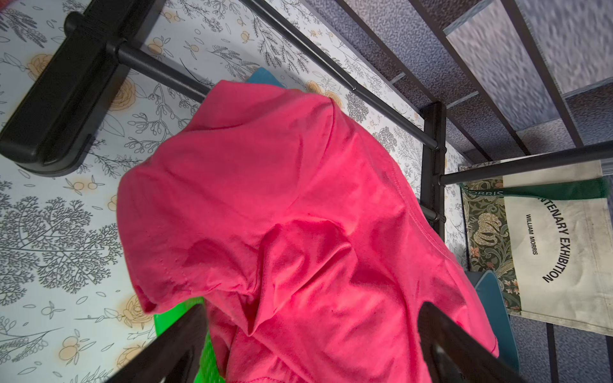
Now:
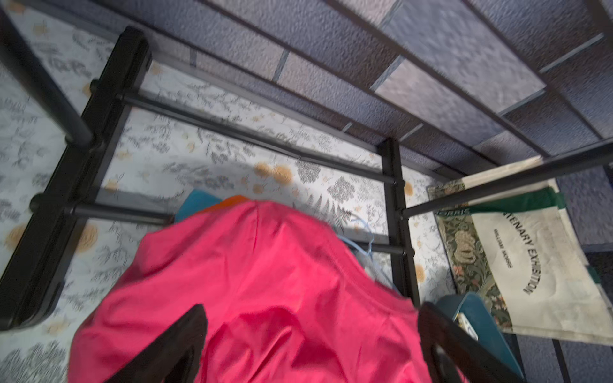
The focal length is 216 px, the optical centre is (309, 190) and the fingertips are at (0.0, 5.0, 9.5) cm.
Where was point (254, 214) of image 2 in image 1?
[329, 110]
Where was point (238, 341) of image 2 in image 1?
[292, 246]
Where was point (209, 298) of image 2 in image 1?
[277, 183]
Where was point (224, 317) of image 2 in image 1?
[283, 214]
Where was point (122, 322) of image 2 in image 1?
[184, 176]
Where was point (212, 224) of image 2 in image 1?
[288, 102]
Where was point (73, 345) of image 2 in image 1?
[124, 184]
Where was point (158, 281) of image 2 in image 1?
[230, 138]
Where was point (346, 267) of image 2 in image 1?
[407, 201]
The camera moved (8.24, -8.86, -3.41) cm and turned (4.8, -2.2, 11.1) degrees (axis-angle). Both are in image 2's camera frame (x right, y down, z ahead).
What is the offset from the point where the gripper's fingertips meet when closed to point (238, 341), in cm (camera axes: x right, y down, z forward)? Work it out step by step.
In image 1: (292, 246)
Lens distortion: small
Without the rotation = (292, 246) rotated by (-4.8, 2.2, -11.1) degrees = (313, 267)
Disparity in x = 313 − 238 = 75 px
Pixels from centre = 313 − 309 = 4 px
Depth = (focal length × move right − pixels from centre × move ahead) ÷ disparity = (216 × 8.24 − 4 × (-3.41)) ÷ 75 = (1779.84 − (-13.64)) ÷ 75 = 1793.48 ÷ 75 = 23.9 cm
Right of the camera ≈ -7.9 cm
Down from the camera ≈ 15.8 cm
From the fingertips = (right, down, depth) − fingertips = (-7.9, 15.8, 23.9) − (0.0, 5.0, 9.5) = (-7.9, 10.8, 14.4) cm
Would the fingertips close on that exact spot? no
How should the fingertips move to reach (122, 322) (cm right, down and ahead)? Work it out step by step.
In image 1: (184, 176)
Lens distortion: small, but non-square pixels can throw off triangulation
Depth ≈ 19.0 cm
Right of the camera ≈ -16.6 cm
Down from the camera ≈ 10.9 cm
From the fingertips = (right, down, depth) − fingertips = (-16.6, 10.9, 19.0) − (0.0, 5.0, 9.5) = (-16.6, 5.9, 9.5) cm
Would the fingertips close on that exact spot? no
